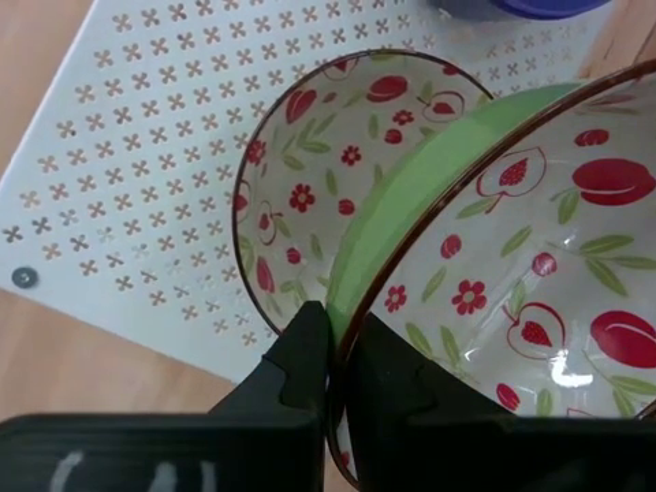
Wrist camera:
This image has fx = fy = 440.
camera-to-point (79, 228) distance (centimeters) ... 18.0
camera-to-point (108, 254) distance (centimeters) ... 18.6
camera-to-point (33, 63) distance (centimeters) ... 27.5
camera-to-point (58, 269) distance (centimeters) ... 18.0
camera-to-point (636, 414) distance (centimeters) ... 14.4
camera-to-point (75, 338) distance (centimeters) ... 31.2
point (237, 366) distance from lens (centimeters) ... 21.4
